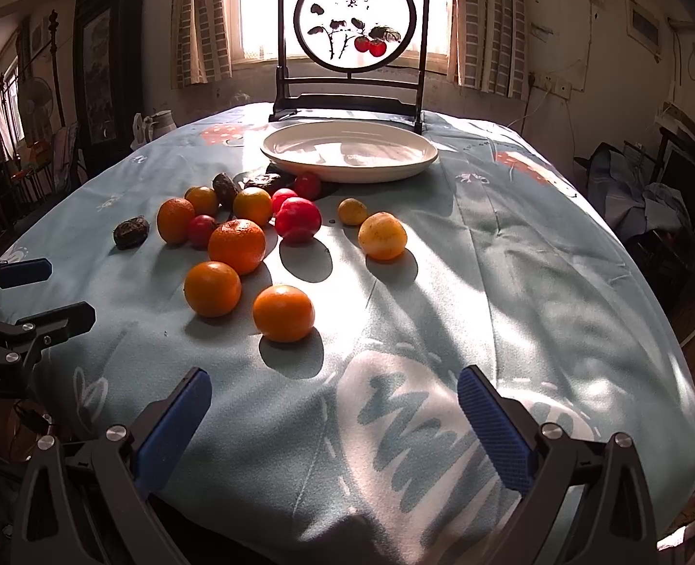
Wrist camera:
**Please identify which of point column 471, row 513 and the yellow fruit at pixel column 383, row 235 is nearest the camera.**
Point column 471, row 513

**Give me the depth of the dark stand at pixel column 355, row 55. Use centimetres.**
Roughly 55.1 cm

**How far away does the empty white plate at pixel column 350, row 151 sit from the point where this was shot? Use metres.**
Roughly 0.437 m

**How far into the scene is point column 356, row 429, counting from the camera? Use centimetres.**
Roughly 12.4 cm

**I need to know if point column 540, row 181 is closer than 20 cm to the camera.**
No

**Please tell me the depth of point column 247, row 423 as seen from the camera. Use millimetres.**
Roughly 122 mm

